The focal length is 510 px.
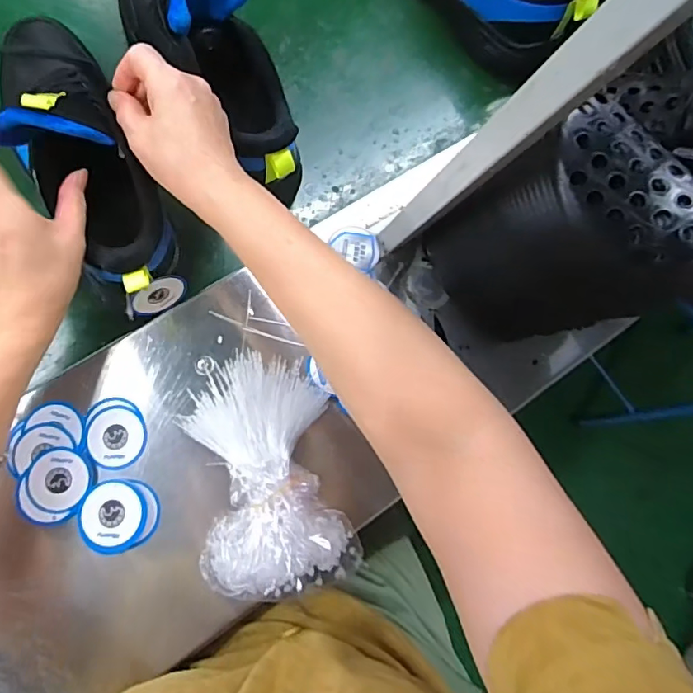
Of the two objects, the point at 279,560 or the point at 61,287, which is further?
the point at 279,560

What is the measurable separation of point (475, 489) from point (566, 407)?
1.283m

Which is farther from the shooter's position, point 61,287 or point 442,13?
point 442,13

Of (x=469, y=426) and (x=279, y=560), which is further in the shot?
(x=279, y=560)

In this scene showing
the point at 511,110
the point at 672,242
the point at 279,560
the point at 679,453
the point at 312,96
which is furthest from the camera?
the point at 679,453

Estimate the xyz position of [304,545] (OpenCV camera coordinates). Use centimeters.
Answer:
(-3.6, 14.2, 40.3)

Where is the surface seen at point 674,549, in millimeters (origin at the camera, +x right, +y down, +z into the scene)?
(771, 468, 1479)

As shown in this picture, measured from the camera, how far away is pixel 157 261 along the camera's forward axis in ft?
1.254

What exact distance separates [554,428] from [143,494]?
127.3cm

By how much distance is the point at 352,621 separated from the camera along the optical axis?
0.483m

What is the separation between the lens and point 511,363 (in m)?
0.510

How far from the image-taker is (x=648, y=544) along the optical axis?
148.9cm

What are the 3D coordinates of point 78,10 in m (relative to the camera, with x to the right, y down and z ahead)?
(-0.280, -0.352, 0.448)

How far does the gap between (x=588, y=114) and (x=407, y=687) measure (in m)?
0.353

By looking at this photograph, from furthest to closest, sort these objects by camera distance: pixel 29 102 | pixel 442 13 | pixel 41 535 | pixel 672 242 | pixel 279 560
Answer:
pixel 442 13 → pixel 41 535 → pixel 279 560 → pixel 672 242 → pixel 29 102

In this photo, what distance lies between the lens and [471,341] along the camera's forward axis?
1.621ft

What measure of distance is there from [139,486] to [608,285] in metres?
0.372

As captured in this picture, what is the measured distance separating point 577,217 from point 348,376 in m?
0.186

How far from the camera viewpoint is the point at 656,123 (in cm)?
37.6

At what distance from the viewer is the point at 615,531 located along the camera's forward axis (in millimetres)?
1495

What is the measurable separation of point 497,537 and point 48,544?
1.287 feet

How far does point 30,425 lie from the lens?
0.390 metres

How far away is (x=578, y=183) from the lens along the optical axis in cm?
34.6
